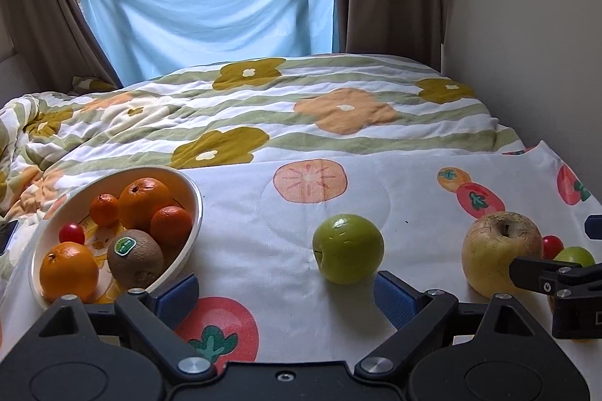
Operator: What's the depth to the pale blue sheet near (216, 14)? Roughly is fine.
Robot: about 128 centimetres
Operator: distance camera the cream fruit bowl near (192, 238)
Roughly is fine.
Robot: about 24 centimetres
Operator: What's the smooth green apple near (348, 248)'s width? Roughly is fine.
Robot: about 5 centimetres
Operator: What's the depth of the smooth green apple near (348, 248) in this frame? Roughly is fine.
Robot: about 22 centimetres
